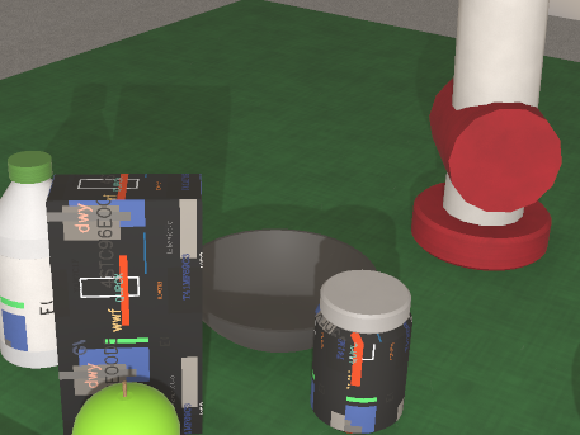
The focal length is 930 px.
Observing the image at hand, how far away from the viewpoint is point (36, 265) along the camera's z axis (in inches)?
26.88

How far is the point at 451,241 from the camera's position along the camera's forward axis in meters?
0.871

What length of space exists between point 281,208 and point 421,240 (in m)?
0.159

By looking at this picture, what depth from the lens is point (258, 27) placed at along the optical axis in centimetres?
159.0

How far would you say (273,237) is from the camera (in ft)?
2.730

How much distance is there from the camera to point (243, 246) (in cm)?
82.5

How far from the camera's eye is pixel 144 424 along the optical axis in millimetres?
584

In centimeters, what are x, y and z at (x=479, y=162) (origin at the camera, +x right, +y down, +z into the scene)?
(17.0, -4.9, 83.3)

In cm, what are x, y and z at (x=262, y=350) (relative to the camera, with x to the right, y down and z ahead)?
(-2.1, 10.3, 72.8)

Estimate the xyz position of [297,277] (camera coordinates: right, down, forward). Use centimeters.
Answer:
(0.7, 5.2, 82.6)

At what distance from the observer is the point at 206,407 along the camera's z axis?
2.253 ft

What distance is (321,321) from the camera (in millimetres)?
642

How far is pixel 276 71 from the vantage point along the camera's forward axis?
138.0 centimetres

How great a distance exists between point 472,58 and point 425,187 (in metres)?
0.244
